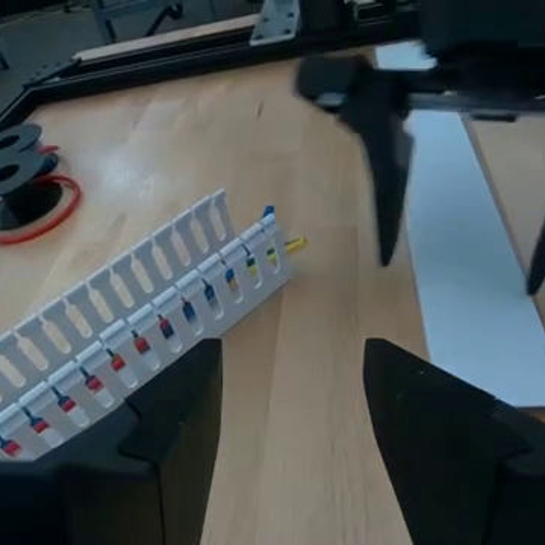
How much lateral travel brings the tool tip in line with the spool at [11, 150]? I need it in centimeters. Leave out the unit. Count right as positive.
-22.7

